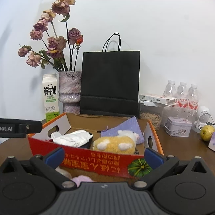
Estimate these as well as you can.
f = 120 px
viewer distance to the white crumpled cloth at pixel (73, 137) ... 33 cm
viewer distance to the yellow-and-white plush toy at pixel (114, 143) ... 27 cm
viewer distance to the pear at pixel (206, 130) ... 38 cm
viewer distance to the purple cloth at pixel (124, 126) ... 42 cm
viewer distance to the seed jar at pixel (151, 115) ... 49 cm
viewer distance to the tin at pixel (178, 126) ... 43 cm
